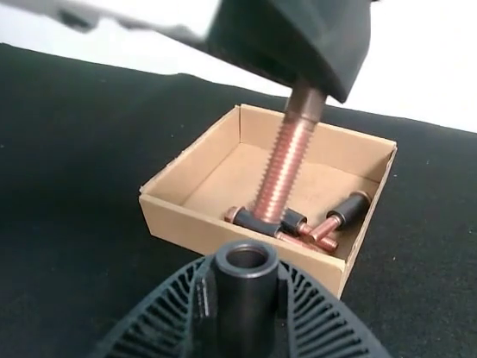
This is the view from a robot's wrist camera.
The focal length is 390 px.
(1) Camera distance of the copper bolt located at (305, 103) (inches)? A rough figure will do. Leave out the unit.
Solution: 5
